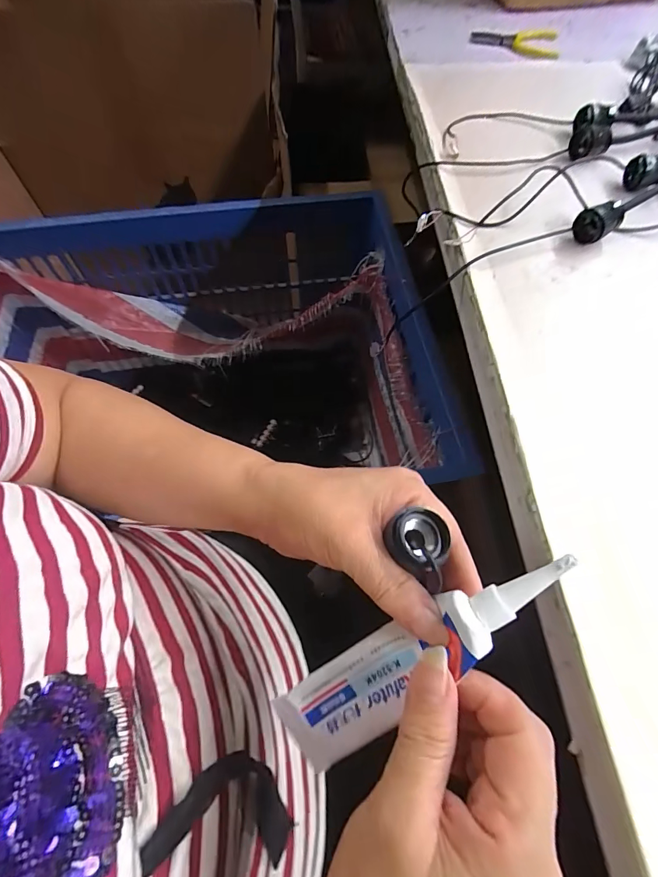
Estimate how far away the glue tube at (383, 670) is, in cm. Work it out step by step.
Edge pixels: (294, 739), (573, 556)
True size across the line of sight ≈ 14.4 cm
Size in the image = √((573 − 294)² + (739 − 556)²) = 334 px
Focal length ≈ 400 px
Depth = focal length × true size ÷ size in the image = 400 × 14.4 ÷ 334 = 17.2 cm
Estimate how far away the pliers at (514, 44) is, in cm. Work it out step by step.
Edge pixels: (468, 38), (556, 40)
True size across the line of sight ≈ 12.2 cm
Size in the image = √((556 − 468)² + (40 − 38)²) = 88 px
Depth = focal length × true size ÷ size in the image = 400 × 12.2 ÷ 88 = 55.5 cm
